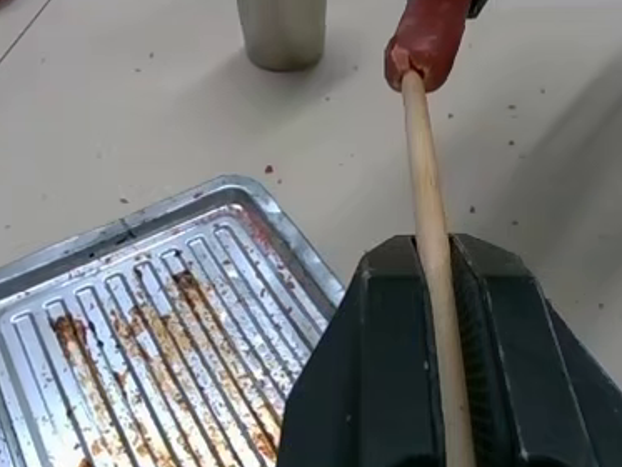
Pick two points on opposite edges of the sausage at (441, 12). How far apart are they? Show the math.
Actual size ≈ 1.4 cm
Endpoints: (409, 0), (465, 22)
Size in the image = sqrt((465 - 409)^2 + (22 - 0)^2) = 60 px
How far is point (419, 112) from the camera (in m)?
0.12
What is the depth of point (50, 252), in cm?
26.4
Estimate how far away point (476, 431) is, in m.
0.07
